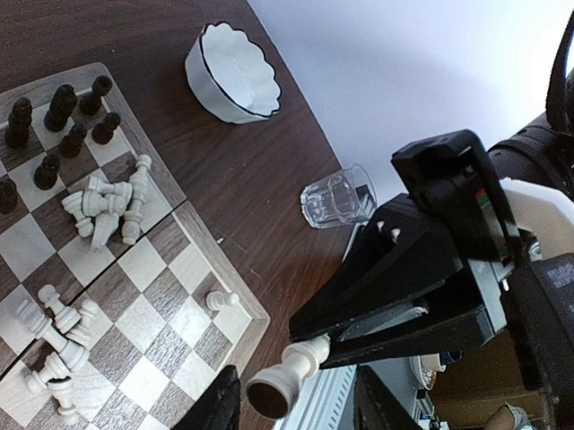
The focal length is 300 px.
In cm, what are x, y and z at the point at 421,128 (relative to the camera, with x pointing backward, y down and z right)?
(-54.6, -19.0, 25.2)

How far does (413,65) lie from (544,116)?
17.51 inches

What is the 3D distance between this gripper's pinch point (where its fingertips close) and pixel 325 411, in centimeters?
32.9

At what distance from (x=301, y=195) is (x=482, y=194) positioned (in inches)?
13.99

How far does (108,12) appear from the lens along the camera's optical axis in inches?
8.70

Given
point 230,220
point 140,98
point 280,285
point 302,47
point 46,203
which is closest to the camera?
point 46,203

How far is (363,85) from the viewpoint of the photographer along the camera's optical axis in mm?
537

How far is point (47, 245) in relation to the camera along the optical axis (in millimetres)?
140

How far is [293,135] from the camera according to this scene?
0.472 m

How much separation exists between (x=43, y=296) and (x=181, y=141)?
0.200 m

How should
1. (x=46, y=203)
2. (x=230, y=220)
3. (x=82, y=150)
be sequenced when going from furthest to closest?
1. (x=230, y=220)
2. (x=82, y=150)
3. (x=46, y=203)

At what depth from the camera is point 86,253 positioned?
0.525 ft

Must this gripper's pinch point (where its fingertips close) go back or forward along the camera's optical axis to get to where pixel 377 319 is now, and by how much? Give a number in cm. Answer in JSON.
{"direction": "forward", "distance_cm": 4.9}

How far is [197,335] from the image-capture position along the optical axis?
215 millimetres

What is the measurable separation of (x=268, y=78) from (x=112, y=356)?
36.8cm

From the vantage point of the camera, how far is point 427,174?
11.5 centimetres

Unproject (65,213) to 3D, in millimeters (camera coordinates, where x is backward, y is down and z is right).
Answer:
(-153, -7, -145)

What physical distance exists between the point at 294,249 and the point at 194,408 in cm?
33.3

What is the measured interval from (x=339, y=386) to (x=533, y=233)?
0.381 m

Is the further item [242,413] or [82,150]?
[242,413]

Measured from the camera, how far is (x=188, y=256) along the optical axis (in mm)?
229

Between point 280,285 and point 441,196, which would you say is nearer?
point 441,196

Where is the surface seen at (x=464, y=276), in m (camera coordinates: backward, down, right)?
(-0.102, 0.020, 0.064)

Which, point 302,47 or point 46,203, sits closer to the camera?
point 46,203

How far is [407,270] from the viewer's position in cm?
10.4

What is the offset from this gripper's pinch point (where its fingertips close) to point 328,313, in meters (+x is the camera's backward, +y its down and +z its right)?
(-0.026, -0.017, 0.012)

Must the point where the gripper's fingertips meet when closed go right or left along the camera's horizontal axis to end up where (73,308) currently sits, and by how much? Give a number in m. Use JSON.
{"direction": "left", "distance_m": 0.128}
